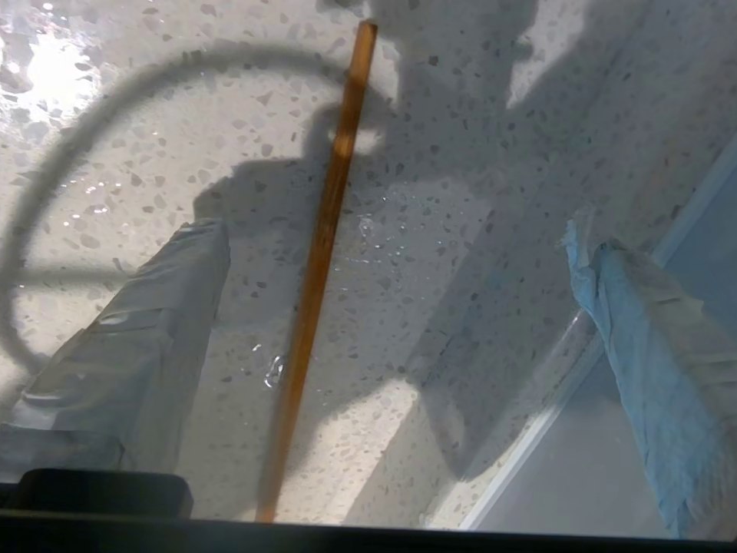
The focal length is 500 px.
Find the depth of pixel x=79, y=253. about 0.142m
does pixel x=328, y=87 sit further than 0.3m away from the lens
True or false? false
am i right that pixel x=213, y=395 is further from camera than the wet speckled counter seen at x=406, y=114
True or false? true
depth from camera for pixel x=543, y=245 about 0.167m
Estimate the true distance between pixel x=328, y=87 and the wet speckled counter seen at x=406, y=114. about 0.024m
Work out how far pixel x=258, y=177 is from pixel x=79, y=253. about 0.056m
